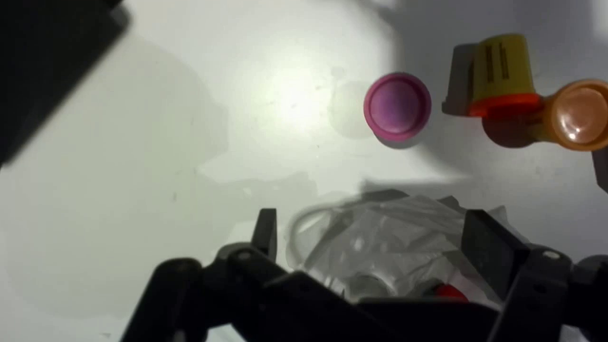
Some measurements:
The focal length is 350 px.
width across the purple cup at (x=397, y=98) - 0.05 m
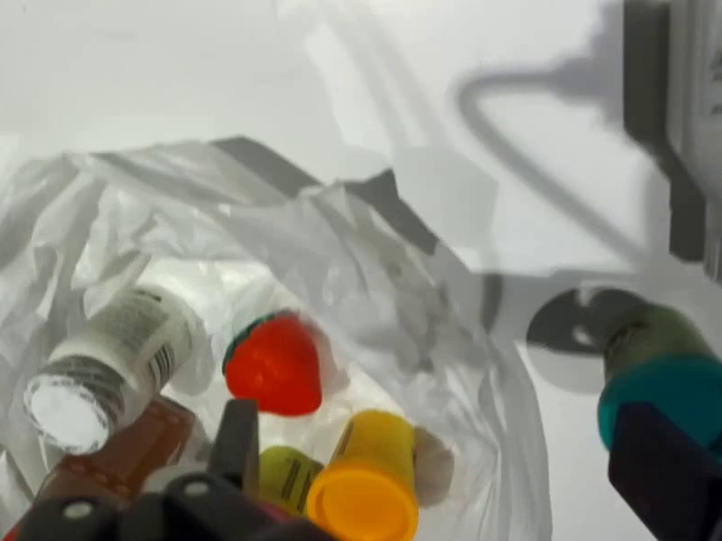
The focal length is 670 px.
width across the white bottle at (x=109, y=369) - 0.04 m
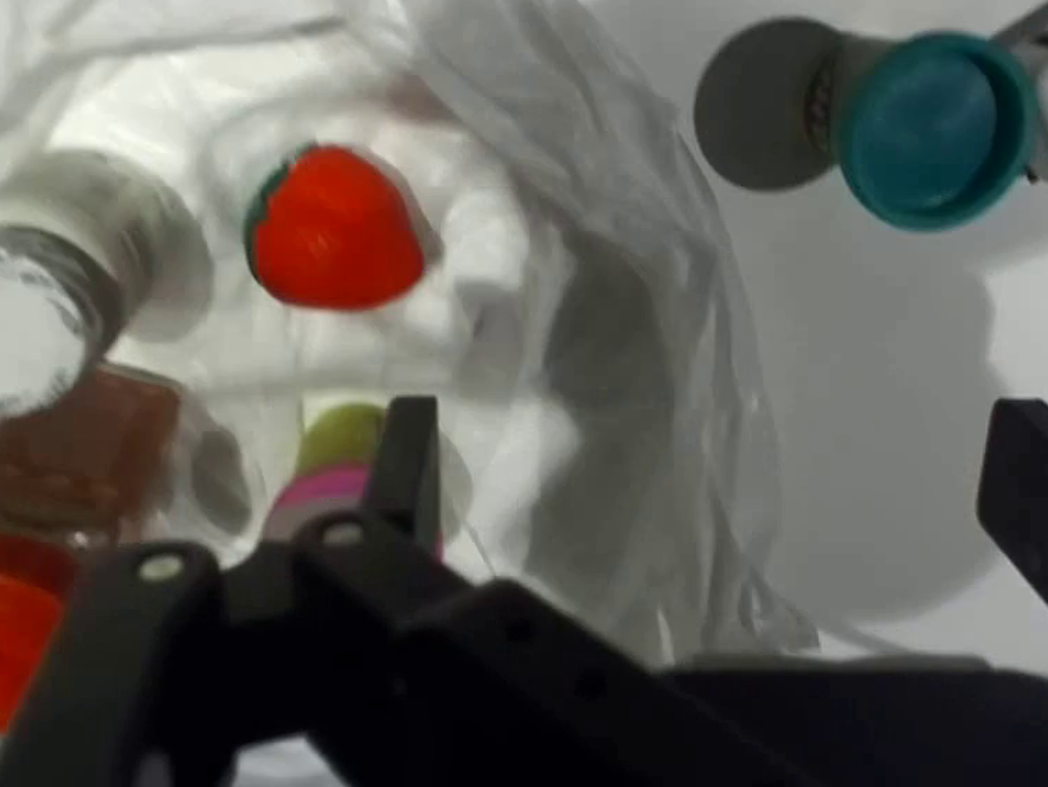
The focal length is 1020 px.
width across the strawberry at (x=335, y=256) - 0.05 m
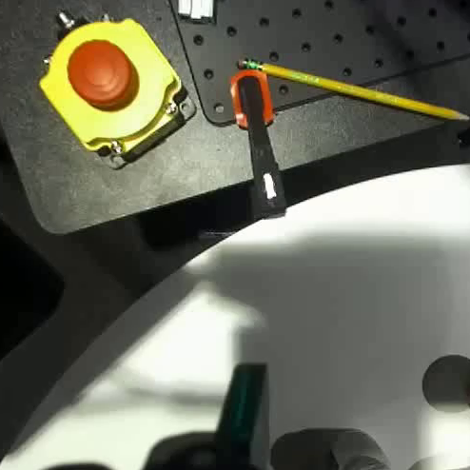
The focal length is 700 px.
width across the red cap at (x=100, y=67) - 0.04 m
